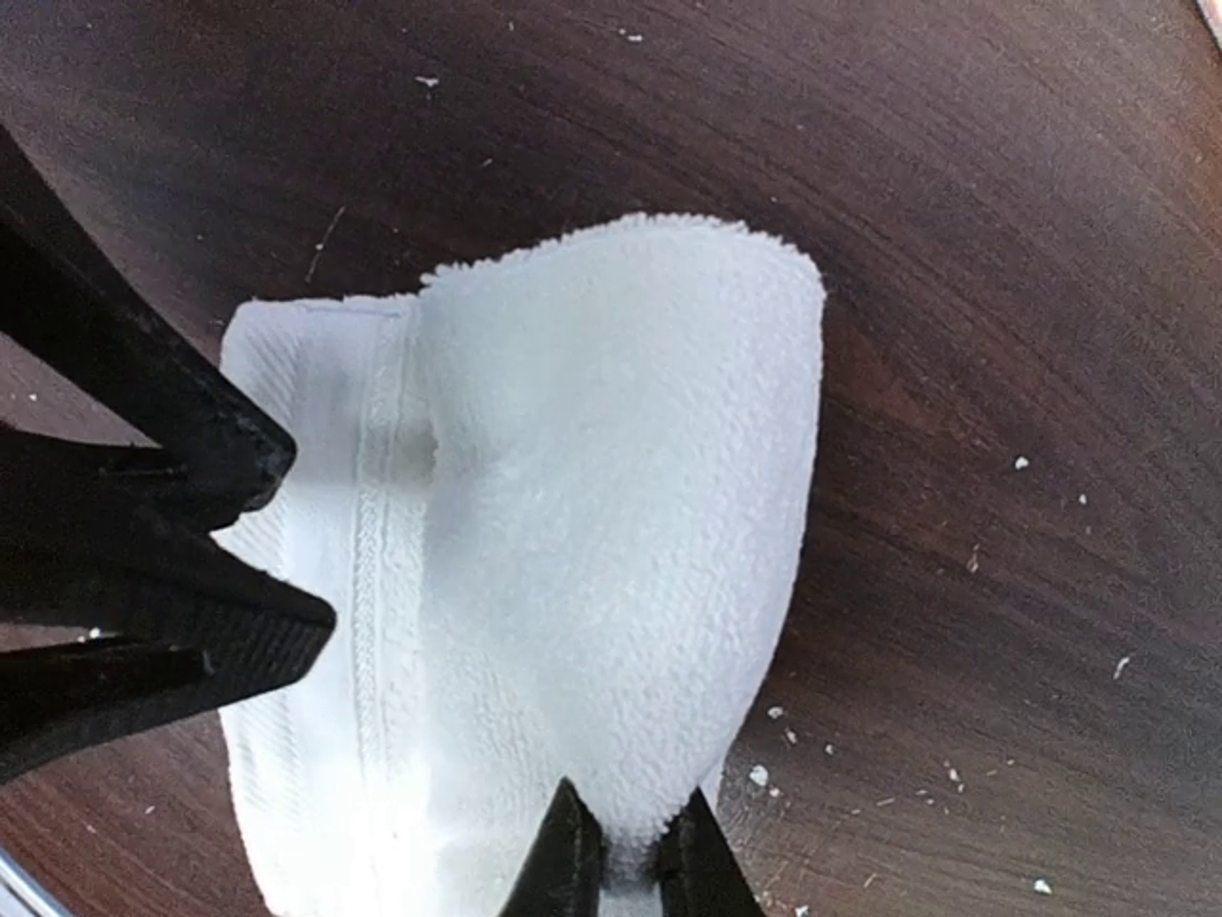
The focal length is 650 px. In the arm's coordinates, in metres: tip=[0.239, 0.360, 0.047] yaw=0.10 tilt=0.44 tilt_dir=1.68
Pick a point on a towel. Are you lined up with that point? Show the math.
Towel: pixel (541, 505)
Going straight down, the gripper lands at: (631, 801)
Error right in the picture ≈ -0.012 m
Error up in the picture ≈ 0.047 m
Picture right, in the arm's axes = (cos(yaw), sin(yaw)) = (cos(0.10), sin(0.10)) = (0.995, 0.100)
Picture up, in the arm's axes = (-sin(yaw), cos(yaw)) = (-0.100, 0.995)
Move = error right · picture right + error up · picture up = -0.012 · (0.995, 0.100) + 0.047 · (-0.100, 0.995) = (-0.017, 0.046) m
New position = tip + move = (0.239, 0.360) + (-0.017, 0.046) = (0.222, 0.406) m
Length of the move = √((-0.017)² + 0.046²) = 0.049 m
Lined up (within 0.02 m)? 0.049 ≥ 0.02, so no
